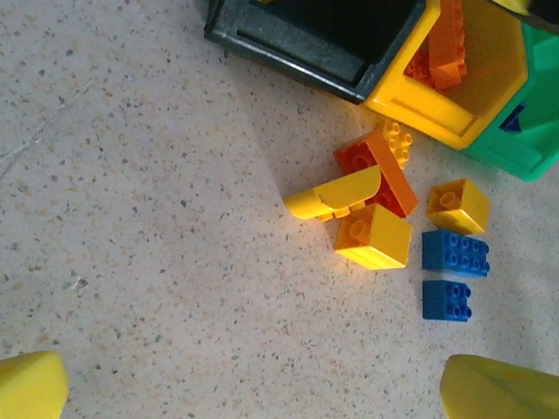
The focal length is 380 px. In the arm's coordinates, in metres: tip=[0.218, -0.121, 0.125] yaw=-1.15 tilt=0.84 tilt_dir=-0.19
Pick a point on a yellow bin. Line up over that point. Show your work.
Yellow bin: at (423, 102)
Where the gripper would land: (129, 337)
Error right in the picture ~ 0.190 m
Error up in the picture ~ 0.163 m
Picture right, in the arm's axes = (cos(yaw), sin(yaw)) = (cos(-1.15), sin(-1.15)) = (0.408, -0.913)
Picture up, in the arm's axes = (-sin(yaw), cos(yaw)) = (0.913, 0.408)
Move = error right * picture right + error up * picture up = 0.190 * (0.408, -0.913) + 0.163 * (0.913, 0.408) = (0.226, -0.107) m
New position = tip + move = (0.218, -0.121) + (0.226, -0.107) = (0.444, -0.228) m
Length of the move = sqrt(0.226**2 + (-0.107)**2) = 0.250 m
Lined up to begin with (within 0.02 m)? 0.250 >= 0.02, so no
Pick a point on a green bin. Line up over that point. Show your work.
Green bin: at (530, 146)
Where the gripper would land: (129, 337)
Error right in the picture ~ 0.345 m
Error up in the picture ~ 0.163 m
Picture right, in the arm's axes = (cos(yaw), sin(yaw)) = (cos(-1.15), sin(-1.15)) = (0.408, -0.913)
Picture up, in the arm's axes = (-sin(yaw), cos(yaw)) = (0.913, 0.408)
Move = error right * picture right + error up * picture up = 0.345 * (0.408, -0.913) + 0.163 * (0.913, 0.408) = (0.290, -0.248) m
New position = tip + move = (0.218, -0.121) + (0.290, -0.248) = (0.508, -0.369) m
Length of the move = sqrt(0.290**2 + (-0.248)**2) = 0.382 m
Lined up to begin with (within 0.02 m)? 0.382 >= 0.02, so no
